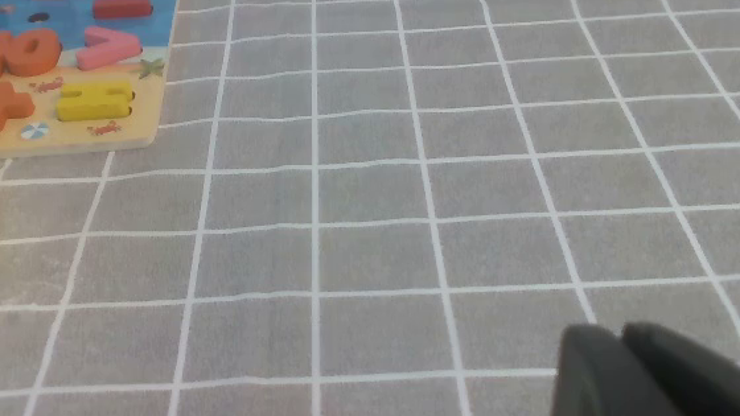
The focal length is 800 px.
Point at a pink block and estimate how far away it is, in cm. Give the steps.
Location: (107, 45)
Opposite edges: (85, 48), (140, 48)
Apparent size = 140 - 85 = 55 px
True size ≈ 2.9 cm
Distance from the camera = focal length × true size / apparent size = 800 × 2.9 / 55 = 42.2 cm
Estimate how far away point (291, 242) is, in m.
0.321
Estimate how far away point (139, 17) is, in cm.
45.4
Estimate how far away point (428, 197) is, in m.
0.335
